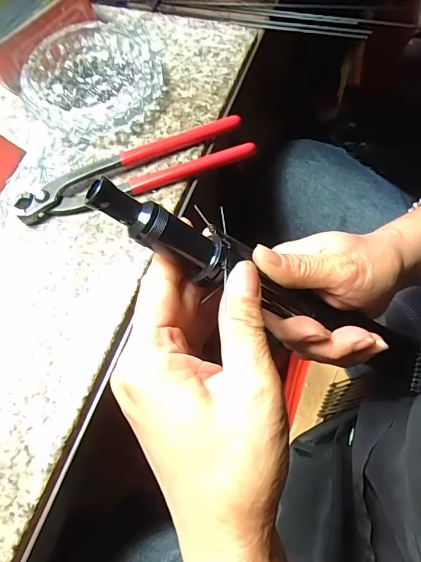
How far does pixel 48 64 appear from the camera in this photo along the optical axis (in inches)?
14.60

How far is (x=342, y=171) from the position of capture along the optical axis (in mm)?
468

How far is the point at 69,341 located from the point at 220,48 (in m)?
0.313

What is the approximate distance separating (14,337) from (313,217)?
34.7cm

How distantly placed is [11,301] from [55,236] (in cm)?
6.1

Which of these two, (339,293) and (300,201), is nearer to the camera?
(339,293)

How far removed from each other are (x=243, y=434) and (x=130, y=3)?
49.3cm

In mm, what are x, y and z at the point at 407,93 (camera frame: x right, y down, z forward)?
(645, -613, 1273)

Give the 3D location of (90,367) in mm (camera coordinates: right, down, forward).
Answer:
(-83, 60, 270)

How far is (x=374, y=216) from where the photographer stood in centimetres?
43.9

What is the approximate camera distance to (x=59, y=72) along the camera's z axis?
0.371 meters

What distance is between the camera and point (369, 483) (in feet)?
0.971

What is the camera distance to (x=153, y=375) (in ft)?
0.481

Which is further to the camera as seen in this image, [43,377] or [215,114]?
[215,114]

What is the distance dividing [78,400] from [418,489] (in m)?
0.222

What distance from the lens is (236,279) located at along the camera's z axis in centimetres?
17.0

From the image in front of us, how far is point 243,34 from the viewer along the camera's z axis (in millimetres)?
389

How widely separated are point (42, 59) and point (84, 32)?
5.0cm

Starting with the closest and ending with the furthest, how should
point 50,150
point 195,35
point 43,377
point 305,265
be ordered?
1. point 305,265
2. point 43,377
3. point 50,150
4. point 195,35

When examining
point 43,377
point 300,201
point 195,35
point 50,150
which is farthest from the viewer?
point 300,201

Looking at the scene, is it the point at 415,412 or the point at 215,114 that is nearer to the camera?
the point at 415,412

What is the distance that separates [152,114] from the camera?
35.8 centimetres

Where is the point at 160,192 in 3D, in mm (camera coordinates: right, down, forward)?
(-42, -74, 323)
